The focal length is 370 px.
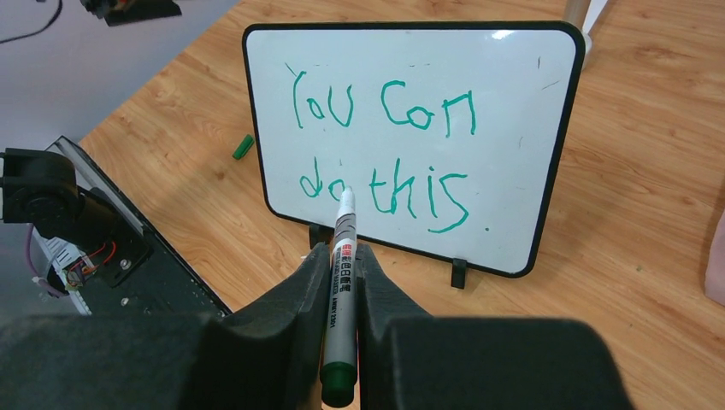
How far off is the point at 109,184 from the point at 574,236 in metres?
0.668

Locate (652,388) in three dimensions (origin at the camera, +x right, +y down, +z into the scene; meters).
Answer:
(0.232, 0.147, 0.289)

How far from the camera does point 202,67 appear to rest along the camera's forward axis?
69.5 centimetres

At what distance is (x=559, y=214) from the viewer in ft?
1.237

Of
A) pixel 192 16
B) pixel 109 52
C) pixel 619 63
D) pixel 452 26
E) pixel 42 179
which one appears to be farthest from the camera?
pixel 192 16

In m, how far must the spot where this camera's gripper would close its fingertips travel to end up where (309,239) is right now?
0.301

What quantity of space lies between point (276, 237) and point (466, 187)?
0.811ft

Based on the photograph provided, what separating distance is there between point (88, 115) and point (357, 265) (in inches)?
32.23

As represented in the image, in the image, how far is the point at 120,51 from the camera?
701mm

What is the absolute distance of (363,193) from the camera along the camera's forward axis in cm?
36.9

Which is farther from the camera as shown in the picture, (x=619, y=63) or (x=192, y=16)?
(x=192, y=16)

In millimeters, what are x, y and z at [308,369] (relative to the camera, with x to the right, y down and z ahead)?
(-11, 37, 81)

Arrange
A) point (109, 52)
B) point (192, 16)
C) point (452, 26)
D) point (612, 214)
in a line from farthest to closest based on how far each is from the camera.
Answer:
point (192, 16) > point (109, 52) > point (612, 214) > point (452, 26)

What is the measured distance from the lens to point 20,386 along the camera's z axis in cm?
3.0

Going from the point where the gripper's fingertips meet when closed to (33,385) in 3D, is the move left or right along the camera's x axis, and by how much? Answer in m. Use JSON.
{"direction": "left", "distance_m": 0.021}

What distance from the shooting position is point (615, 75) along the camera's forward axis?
442 mm

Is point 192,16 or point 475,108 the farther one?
point 192,16

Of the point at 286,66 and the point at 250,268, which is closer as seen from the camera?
the point at 286,66

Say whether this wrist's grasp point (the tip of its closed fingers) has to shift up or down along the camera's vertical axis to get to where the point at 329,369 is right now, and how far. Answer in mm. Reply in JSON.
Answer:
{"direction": "down", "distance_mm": 21}

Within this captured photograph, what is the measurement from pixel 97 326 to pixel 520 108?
28.6cm

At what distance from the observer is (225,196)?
51.6 centimetres

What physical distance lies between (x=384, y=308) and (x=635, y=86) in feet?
1.626

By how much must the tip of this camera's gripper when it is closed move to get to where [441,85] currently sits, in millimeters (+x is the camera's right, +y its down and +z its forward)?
(70, -111, 139)

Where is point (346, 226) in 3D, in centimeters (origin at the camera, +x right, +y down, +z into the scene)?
(-0.6, 1.1, 16.5)

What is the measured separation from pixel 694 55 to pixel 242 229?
0.583 meters

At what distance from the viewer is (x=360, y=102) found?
1.075 feet

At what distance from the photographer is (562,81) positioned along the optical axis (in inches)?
9.87
